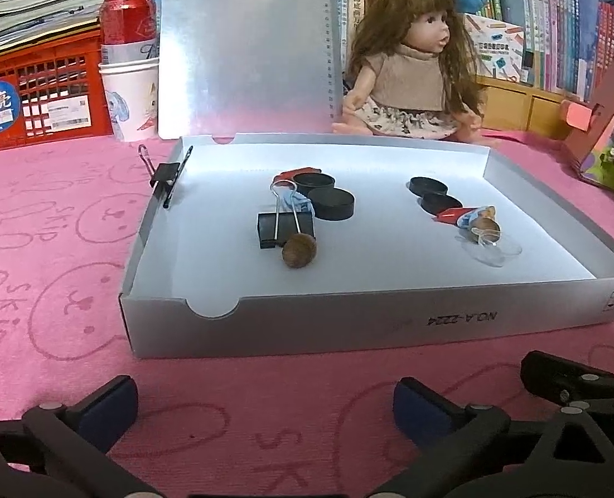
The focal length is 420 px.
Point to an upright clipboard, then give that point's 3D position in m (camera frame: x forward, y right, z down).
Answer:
(245,36), at (0.458, -0.070, -0.261)

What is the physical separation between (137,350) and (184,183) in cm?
19.0

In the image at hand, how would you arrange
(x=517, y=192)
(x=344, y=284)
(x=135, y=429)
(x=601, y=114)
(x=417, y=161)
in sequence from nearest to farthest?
(x=135, y=429) < (x=344, y=284) < (x=517, y=192) < (x=417, y=161) < (x=601, y=114)

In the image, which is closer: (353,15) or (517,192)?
(517,192)

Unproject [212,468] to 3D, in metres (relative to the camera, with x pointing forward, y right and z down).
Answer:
(0.127, -0.032, 0.076)

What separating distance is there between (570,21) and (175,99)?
2.261ft

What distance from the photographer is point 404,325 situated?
0.577 feet

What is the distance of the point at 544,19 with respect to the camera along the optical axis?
21.00 inches

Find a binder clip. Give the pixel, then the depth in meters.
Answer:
[285, 224], 0.250 meters

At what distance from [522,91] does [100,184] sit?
618 mm

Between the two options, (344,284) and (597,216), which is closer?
(344,284)

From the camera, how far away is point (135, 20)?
0.379m

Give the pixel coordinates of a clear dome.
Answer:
[491,251]

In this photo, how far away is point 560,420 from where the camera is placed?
0.080m

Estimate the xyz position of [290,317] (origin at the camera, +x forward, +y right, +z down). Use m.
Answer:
(0.164, -0.006, 0.027)

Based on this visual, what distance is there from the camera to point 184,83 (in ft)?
1.454

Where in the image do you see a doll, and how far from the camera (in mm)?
[416,71], 481 mm

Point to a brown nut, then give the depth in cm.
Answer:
(299, 251), 22.7 cm

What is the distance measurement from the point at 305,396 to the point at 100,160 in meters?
0.355

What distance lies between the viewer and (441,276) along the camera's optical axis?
9.41 inches

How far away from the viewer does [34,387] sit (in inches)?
5.67

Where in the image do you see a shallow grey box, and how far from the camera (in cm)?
(327, 315), 16.6 cm

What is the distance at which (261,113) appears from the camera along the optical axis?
1.548ft
